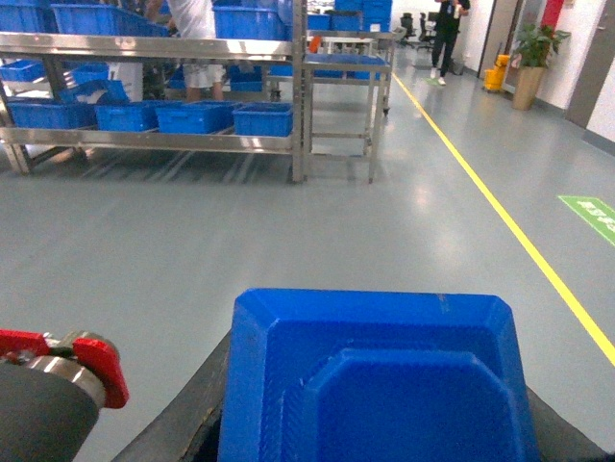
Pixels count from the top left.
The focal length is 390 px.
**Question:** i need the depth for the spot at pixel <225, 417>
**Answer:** 2.5 inches

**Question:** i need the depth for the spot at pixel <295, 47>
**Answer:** 91.1 inches

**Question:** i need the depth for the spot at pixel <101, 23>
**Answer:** 85.8 inches

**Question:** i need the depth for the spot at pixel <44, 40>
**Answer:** 87.7 inches

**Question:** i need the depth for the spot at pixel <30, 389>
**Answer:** 13.2 inches

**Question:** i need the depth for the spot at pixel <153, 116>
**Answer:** 103.1 inches

